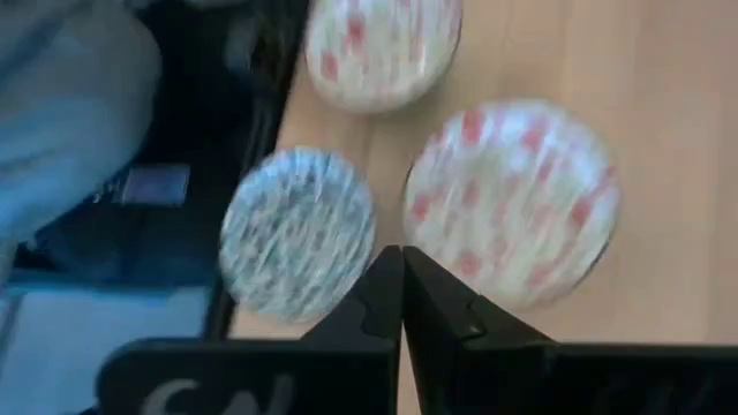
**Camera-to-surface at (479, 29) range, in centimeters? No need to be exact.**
34 centimetres

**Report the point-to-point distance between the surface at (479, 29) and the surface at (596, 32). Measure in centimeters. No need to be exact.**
10 centimetres

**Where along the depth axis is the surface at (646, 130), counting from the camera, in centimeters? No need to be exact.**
27 centimetres

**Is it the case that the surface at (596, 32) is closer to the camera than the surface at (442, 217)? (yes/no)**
no

